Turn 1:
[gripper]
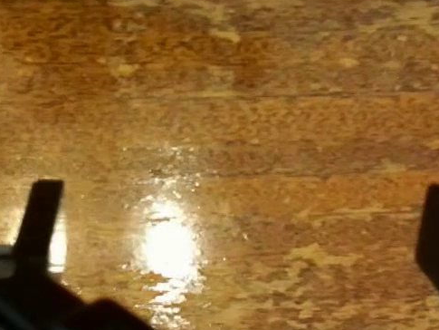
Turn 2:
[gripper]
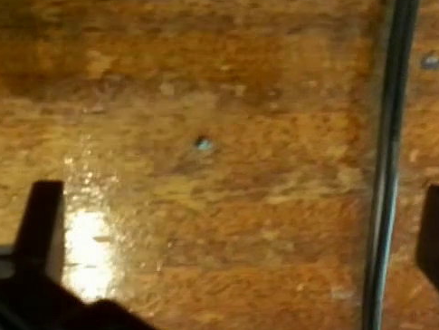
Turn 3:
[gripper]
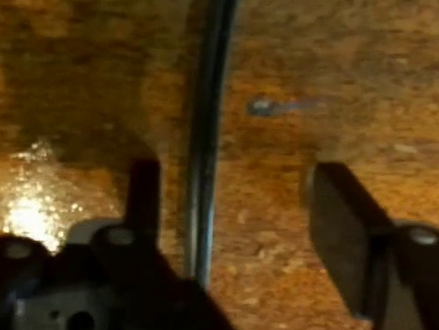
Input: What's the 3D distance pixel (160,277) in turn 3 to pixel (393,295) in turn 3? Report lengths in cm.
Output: 5.0 cm
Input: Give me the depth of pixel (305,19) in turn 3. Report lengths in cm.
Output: 16.2 cm
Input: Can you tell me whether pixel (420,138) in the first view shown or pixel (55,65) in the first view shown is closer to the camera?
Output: pixel (55,65) in the first view shown
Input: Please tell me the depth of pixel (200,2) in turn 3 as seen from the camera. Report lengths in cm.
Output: 15.2 cm
